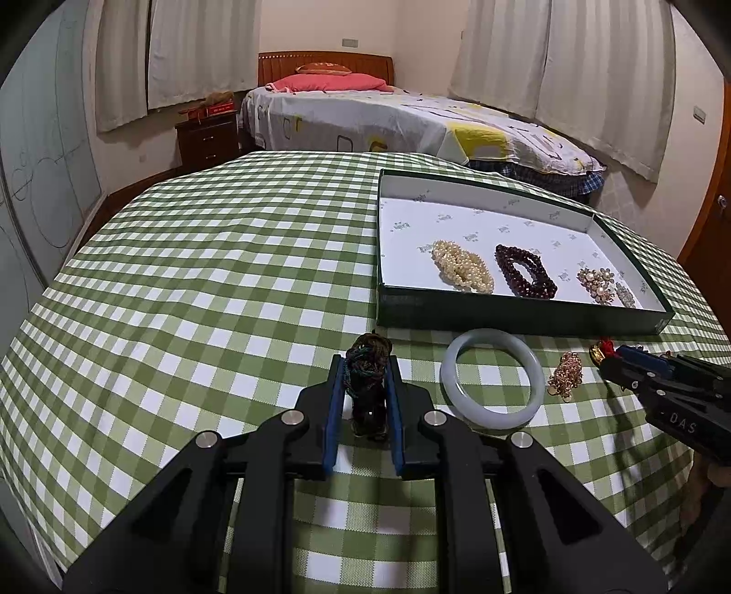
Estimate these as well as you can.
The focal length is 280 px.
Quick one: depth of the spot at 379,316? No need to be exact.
It's about 7 in away.

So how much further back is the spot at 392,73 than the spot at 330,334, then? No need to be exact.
The spot at 392,73 is 80 in farther back.

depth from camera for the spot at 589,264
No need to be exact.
10 in, roughly.

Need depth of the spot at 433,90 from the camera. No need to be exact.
Roughly 77 in from the viewpoint.

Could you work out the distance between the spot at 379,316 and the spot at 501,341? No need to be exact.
They're about 3 in apart.

